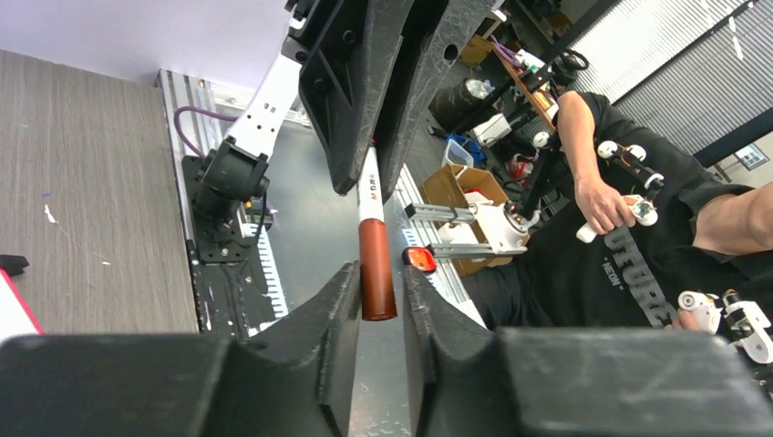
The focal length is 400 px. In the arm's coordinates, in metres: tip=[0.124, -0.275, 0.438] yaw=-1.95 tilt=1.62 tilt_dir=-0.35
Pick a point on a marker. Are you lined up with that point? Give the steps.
Marker: pixel (379, 309)
Spot straight below the gripper: (379, 268)
Offset right in the image ≈ -0.003 m
Offset up in the image ≈ -0.020 m
Image right, in the arm's axes = (cos(yaw), sin(yaw)) = (cos(-1.95), sin(-1.95)) = (-0.370, -0.929)
Image up, in the arm's axes = (-sin(yaw), cos(yaw)) = (0.929, -0.370)
Move = offset right × image right + offset up × image up = -0.003 × (-0.370, -0.929) + (-0.020) × (0.929, -0.370) = (-0.017, 0.010) m
Goal = tip + move = (0.124, -0.275) + (-0.017, 0.010) = (0.107, -0.265) m
Length of the move = √((-0.017)² + 0.010²) = 0.01972 m
Lined up (within 0.02 m)? 0.01972 < 0.02, so yes
